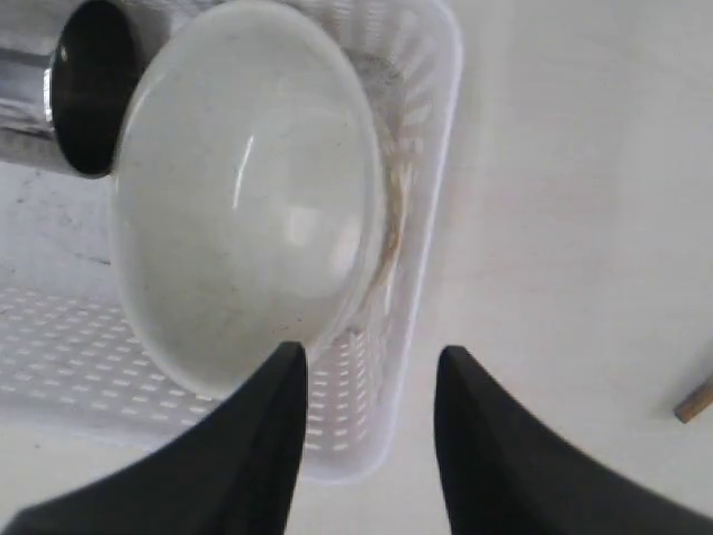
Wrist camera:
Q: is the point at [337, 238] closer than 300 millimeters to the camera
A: Yes.
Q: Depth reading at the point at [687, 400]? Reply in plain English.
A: Depth: 251 millimeters.
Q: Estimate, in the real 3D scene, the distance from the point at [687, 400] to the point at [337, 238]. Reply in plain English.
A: Around 171 millimeters.
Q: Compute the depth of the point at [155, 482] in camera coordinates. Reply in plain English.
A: It's about 65 millimeters away.
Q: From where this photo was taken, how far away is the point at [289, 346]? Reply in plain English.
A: The depth is 113 millimeters.
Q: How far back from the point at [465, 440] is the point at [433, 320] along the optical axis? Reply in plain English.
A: 158 millimeters, approximately.
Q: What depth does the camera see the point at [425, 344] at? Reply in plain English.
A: About 254 millimeters from the camera.
